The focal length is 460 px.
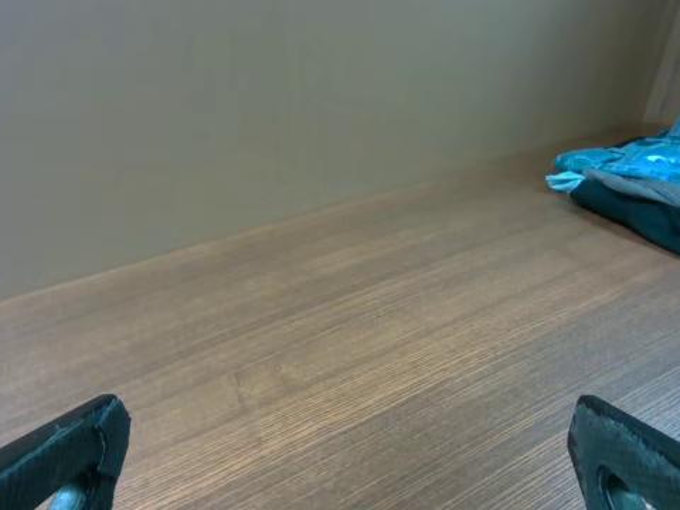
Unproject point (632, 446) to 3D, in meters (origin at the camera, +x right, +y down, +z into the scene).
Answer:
(0.048, 0.032, 0.073)

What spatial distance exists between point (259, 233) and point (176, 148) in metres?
0.15

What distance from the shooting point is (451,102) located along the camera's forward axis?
27.35 inches

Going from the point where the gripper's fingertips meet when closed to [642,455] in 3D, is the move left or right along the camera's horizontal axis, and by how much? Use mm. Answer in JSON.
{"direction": "right", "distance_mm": 47}

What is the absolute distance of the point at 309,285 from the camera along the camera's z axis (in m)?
0.49

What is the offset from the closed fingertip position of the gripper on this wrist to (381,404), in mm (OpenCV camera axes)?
(29, 75, 240)

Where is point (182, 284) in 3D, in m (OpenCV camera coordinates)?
(-0.179, 0.033, 0.527)

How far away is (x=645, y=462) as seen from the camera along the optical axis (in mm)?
70

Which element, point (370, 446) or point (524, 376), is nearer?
point (370, 446)

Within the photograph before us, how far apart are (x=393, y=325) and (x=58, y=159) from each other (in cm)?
40.1

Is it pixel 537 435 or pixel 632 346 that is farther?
pixel 632 346

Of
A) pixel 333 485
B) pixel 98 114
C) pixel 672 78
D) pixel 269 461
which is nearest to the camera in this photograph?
pixel 333 485

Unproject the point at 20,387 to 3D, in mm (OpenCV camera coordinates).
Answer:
(-274, 114, 397)

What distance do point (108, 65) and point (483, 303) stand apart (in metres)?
0.45

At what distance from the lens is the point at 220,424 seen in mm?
336

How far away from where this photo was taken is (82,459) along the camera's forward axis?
0.265ft

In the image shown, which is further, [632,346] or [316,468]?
[632,346]

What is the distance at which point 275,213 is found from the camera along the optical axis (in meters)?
0.65

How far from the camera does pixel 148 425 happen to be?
13.50 inches

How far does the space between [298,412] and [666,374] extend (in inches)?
10.72

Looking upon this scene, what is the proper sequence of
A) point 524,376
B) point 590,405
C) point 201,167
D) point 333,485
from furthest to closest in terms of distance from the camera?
1. point 201,167
2. point 524,376
3. point 333,485
4. point 590,405

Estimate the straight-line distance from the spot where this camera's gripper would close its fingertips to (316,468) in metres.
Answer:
0.23

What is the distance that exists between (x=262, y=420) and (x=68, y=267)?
1.200 feet

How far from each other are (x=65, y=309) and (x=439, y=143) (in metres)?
0.56

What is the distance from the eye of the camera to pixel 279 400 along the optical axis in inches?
13.82

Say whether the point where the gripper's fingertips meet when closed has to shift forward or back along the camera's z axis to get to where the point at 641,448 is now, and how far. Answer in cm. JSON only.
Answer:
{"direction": "back", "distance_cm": 2.4}

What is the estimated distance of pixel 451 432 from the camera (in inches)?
12.06
